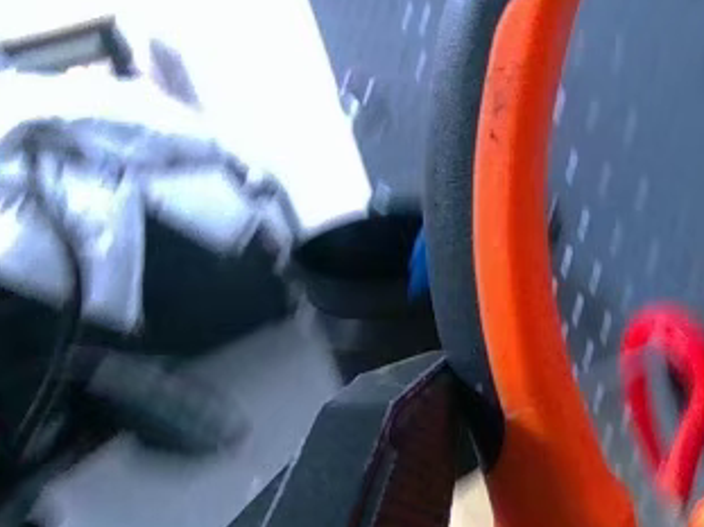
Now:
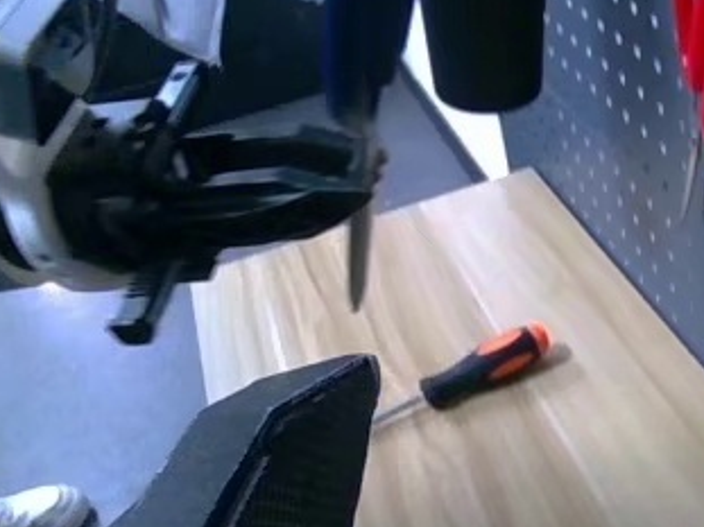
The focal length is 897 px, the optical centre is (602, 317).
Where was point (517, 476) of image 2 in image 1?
out of view
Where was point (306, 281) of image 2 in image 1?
out of view
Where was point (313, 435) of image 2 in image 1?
on the gripper
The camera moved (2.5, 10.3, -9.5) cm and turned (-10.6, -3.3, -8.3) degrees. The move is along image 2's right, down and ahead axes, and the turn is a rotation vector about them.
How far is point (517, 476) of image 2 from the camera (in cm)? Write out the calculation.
Match in image 1: out of view, so can't triangulate
Depth ≈ 50.0 cm
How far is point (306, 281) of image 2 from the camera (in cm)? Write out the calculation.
Match in image 1: out of view, so can't triangulate
Depth ≈ 67.8 cm
